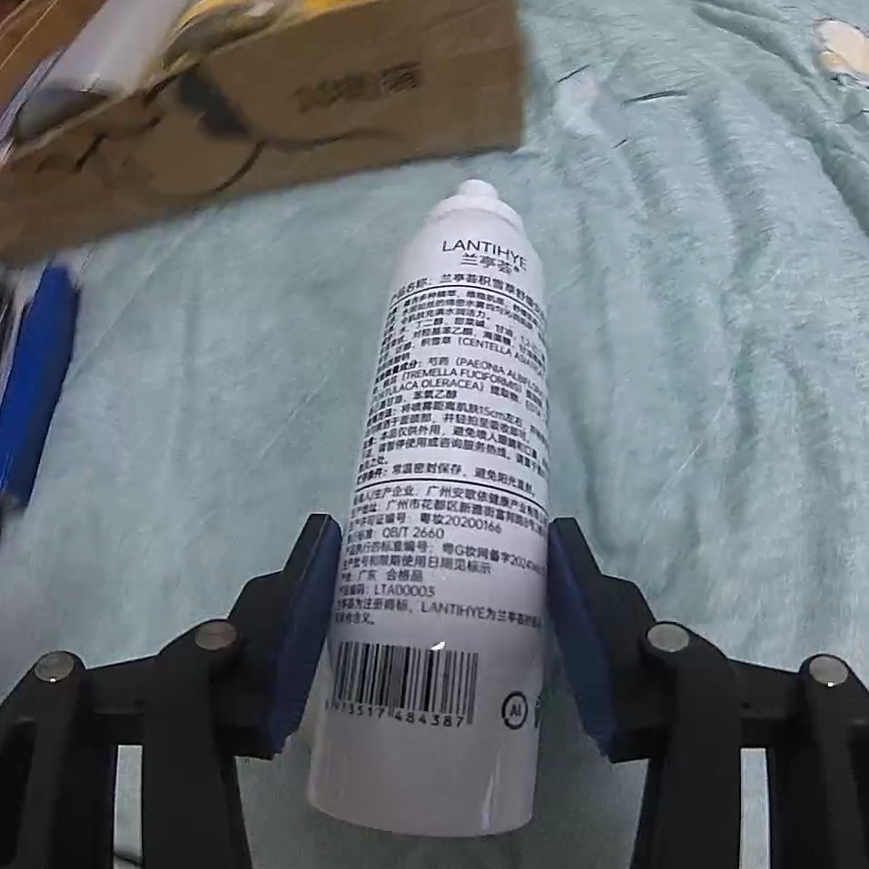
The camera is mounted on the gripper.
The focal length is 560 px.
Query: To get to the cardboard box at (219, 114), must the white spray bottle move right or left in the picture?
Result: Left.
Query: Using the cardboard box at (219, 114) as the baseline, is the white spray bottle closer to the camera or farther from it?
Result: Closer.
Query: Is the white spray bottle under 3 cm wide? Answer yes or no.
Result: No.
